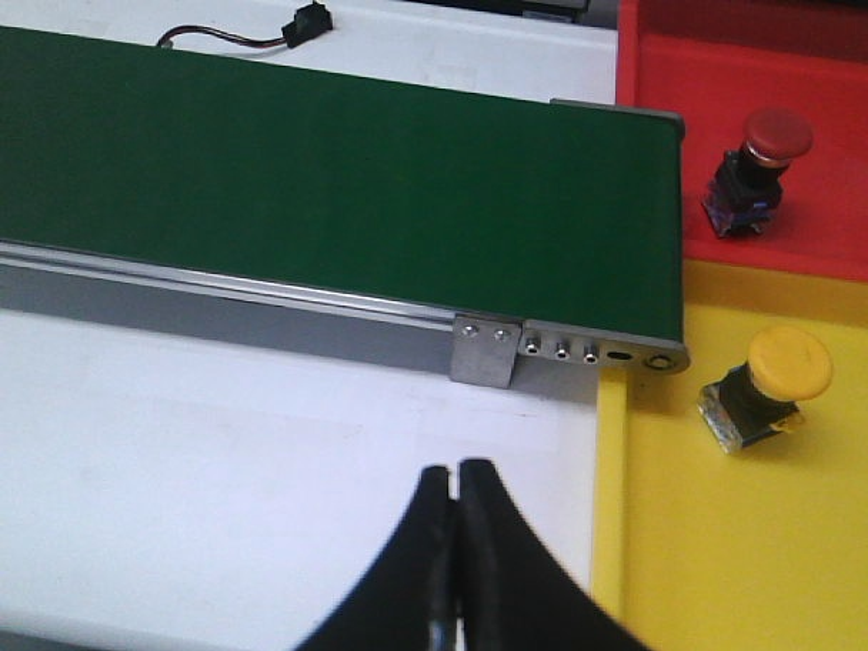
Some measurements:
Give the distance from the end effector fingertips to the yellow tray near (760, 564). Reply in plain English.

Right now, the yellow tray near (760, 564) is 291mm from the gripper tips.

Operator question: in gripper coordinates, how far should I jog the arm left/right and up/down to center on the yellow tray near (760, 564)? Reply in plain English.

The sideways and vertical offset from the gripper's axis to the yellow tray near (760, 564) is 148mm right and 163mm down.

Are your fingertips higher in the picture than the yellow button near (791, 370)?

No.

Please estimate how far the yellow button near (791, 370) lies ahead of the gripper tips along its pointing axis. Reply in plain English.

Along where the gripper points, the separation between its tips and the yellow button near (791, 370) is 201mm.

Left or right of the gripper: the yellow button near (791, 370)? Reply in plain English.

In this image, the yellow button near (791, 370) sits on the gripper's right.

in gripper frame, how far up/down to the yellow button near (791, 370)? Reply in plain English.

The up/down move of the end effector in its own frame that lines it up with the yellow button near (791, 370) is 62mm down.

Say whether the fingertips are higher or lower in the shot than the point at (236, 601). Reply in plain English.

The fingertips are higher in the shot.

